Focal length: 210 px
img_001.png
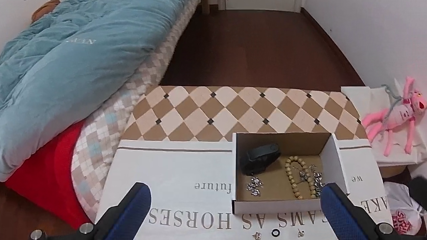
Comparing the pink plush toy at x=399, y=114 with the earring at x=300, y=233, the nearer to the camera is the earring.
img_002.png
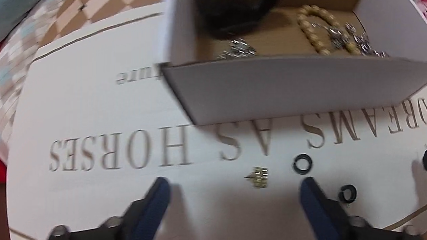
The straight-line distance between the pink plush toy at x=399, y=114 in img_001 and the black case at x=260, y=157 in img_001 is 75.5 cm.
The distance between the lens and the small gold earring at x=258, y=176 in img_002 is 12.9 cm.
